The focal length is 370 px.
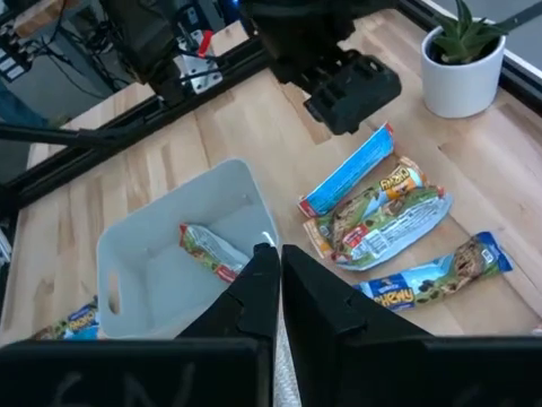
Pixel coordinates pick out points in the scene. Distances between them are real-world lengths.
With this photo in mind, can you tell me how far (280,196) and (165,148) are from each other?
23.8 cm

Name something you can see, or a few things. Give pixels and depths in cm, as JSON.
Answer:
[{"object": "white pot", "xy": [462, 74], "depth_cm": 36.9}]

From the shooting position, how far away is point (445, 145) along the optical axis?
408mm

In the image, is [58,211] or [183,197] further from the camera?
[58,211]

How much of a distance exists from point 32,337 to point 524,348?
0.57 metres

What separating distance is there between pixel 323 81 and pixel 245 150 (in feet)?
0.83

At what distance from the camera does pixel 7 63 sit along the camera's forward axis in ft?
4.74

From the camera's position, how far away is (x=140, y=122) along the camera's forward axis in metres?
0.61

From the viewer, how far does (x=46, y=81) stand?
164.4 centimetres

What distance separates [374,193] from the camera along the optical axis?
0.38m

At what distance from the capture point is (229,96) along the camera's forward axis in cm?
59.3

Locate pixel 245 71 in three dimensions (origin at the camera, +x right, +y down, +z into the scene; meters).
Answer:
(-0.042, -0.214, 0.594)

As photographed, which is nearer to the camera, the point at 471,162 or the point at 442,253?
the point at 442,253

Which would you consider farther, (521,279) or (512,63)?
(512,63)

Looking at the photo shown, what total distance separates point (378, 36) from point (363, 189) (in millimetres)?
266

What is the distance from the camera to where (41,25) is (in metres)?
1.32

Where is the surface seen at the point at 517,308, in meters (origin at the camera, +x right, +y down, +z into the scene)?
(0.199, 0.084, 0.306)

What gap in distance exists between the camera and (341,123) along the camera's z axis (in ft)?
0.83
